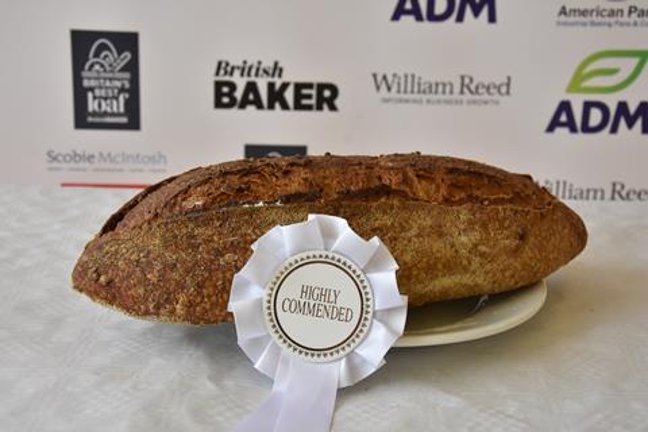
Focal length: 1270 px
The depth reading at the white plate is 0.91 meters.
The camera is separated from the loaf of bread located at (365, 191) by 0.89 meters.
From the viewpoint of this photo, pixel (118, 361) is 0.88 meters away.
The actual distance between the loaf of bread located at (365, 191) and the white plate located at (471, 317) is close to 0.12 meters.
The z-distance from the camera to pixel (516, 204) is 0.93 meters.
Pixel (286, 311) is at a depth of 0.85 meters.
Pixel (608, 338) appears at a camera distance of 0.93 meters.
